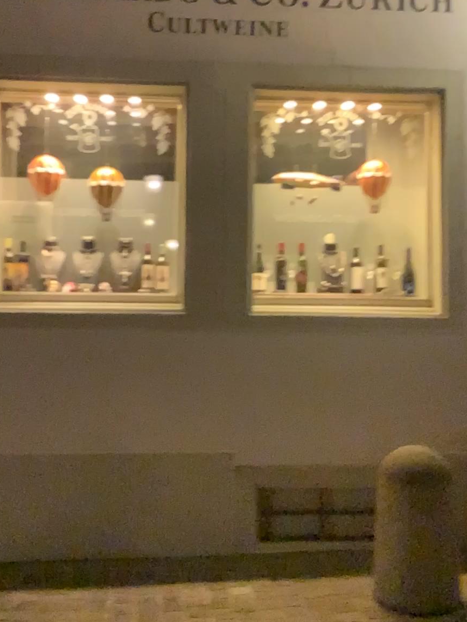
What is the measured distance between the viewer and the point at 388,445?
15.5ft

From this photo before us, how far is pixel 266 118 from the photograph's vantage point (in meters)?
4.64

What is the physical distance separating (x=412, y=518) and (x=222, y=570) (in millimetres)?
1037

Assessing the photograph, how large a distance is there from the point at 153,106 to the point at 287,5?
3.00 feet

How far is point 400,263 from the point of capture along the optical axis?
16.0 feet

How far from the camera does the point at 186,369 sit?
464cm

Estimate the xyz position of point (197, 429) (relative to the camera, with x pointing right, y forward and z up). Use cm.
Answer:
(-19, 464, -62)

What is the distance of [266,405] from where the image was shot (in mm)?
4677

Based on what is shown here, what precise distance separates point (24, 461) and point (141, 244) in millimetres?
1320

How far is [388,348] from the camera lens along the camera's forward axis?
15.6ft

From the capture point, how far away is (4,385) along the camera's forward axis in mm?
4559

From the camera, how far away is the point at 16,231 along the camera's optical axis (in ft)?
15.9

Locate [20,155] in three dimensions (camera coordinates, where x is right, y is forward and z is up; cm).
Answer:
(-119, 478, 87)

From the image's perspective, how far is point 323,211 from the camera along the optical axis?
4.81m

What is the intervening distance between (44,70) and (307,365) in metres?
2.12

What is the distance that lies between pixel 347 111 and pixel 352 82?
15cm

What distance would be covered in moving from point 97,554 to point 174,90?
2482 millimetres

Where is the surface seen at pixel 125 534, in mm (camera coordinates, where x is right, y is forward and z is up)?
(-565, 4634, -1165)
